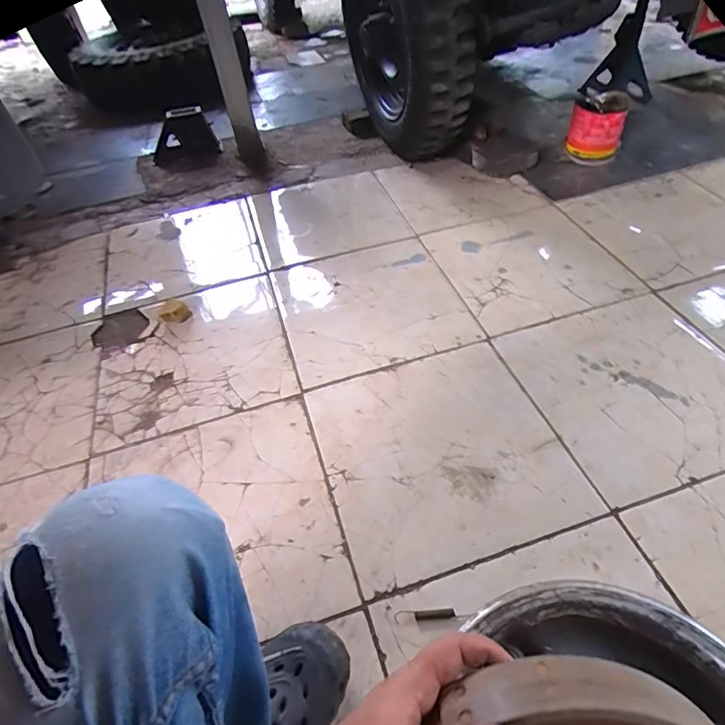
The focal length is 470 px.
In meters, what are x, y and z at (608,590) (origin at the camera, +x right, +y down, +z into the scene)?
(0.192, 0.179, 0.370)

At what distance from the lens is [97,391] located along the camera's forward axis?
964 millimetres

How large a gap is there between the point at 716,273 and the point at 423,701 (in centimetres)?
118.9

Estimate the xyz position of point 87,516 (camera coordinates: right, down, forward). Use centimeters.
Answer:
(-17.2, 9.6, 29.6)

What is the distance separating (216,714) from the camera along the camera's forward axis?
0.37 meters

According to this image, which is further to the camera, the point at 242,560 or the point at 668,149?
the point at 668,149

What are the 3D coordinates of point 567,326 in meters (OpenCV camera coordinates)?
(0.426, -0.075, 0.982)

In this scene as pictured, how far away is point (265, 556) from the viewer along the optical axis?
71.7 cm

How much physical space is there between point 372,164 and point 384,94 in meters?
0.20

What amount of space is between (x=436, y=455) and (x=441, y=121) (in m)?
0.89

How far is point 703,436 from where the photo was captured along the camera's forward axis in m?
0.80

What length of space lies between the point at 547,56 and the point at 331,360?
1.83m

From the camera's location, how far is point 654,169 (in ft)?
4.43

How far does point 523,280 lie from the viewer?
110.1cm

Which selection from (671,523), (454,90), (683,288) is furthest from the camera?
(454,90)

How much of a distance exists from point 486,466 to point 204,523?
55.9 cm

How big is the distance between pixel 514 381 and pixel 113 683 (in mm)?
780

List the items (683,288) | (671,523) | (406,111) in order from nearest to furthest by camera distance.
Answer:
(671,523)
(683,288)
(406,111)

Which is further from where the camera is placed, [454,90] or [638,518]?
[454,90]

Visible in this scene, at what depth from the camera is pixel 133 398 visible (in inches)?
37.05

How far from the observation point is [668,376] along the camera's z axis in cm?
88.4

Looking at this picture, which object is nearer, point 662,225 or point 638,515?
point 638,515

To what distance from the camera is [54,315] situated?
1.13 meters
